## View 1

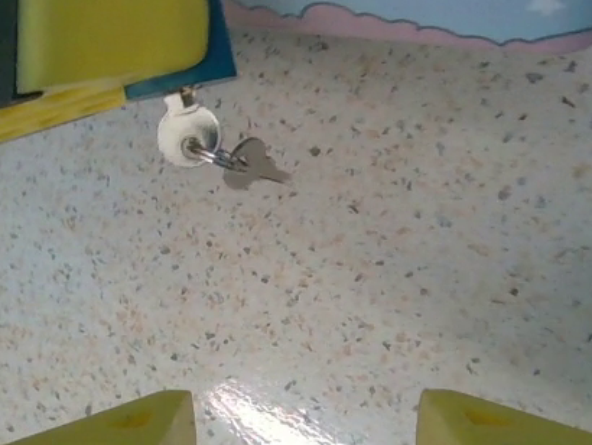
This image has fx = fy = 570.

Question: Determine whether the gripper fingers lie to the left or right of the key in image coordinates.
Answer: right

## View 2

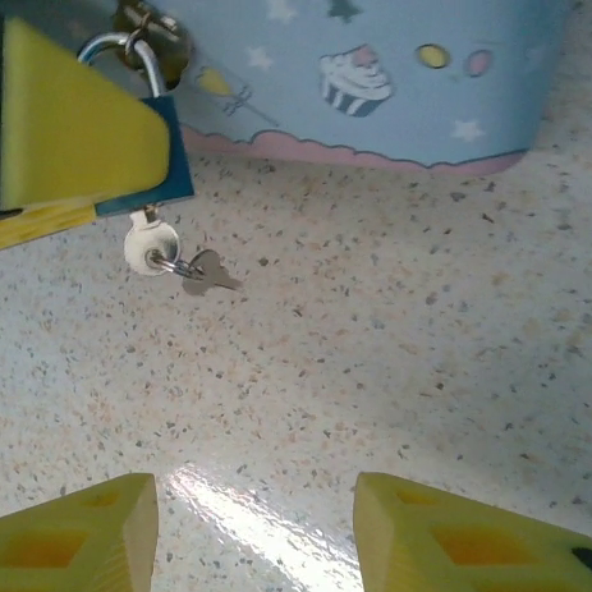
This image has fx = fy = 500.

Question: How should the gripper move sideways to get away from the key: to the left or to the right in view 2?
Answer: right

